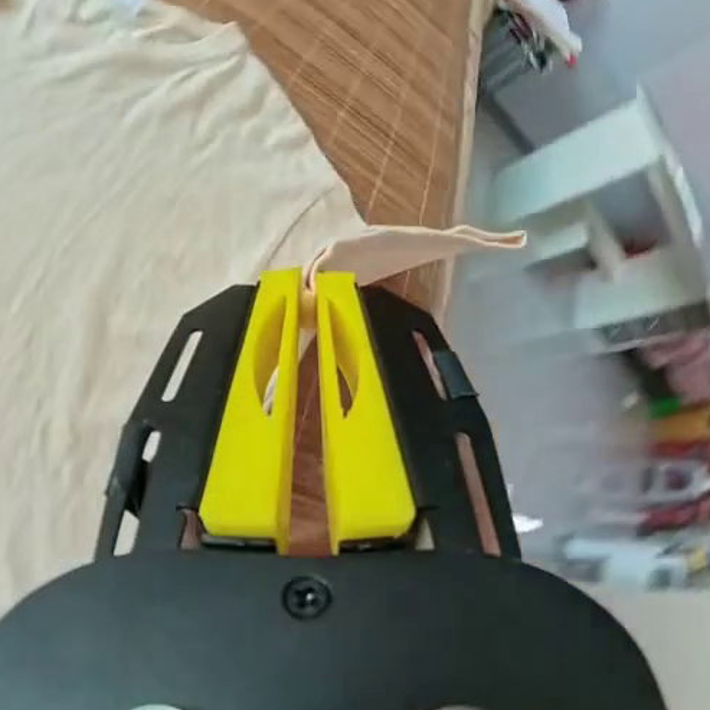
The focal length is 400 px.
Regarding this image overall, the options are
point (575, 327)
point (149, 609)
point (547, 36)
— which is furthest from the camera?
point (575, 327)

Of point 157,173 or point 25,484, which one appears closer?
point 25,484

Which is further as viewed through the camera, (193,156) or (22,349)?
(193,156)

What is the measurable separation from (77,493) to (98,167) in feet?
0.802

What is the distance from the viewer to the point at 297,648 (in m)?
0.045

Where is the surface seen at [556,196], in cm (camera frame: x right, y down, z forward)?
(89.8, -66.1, 156.1)

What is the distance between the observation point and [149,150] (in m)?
0.281

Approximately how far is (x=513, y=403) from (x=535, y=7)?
1.673 m

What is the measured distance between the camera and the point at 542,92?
186.0 cm

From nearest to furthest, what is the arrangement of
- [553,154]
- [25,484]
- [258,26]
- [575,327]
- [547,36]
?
[25,484] < [258,26] < [547,36] < [553,154] < [575,327]

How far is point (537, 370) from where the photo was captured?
197.4 centimetres

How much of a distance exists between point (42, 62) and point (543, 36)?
1761 millimetres

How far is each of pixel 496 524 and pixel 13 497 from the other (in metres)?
0.279

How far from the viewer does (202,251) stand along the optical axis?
303mm

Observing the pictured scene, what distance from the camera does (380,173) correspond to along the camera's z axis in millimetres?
458

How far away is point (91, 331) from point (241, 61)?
1.059ft

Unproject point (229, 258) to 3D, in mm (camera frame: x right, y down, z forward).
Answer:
(-104, -79, 317)

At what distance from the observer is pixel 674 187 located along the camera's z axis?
120.2cm

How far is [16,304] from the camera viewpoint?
8.27 inches

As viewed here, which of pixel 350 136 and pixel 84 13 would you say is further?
pixel 350 136

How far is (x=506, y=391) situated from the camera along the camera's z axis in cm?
176.0

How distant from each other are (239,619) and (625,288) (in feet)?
8.650

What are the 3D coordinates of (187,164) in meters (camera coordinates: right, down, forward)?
(-0.144, -0.162, 0.303)
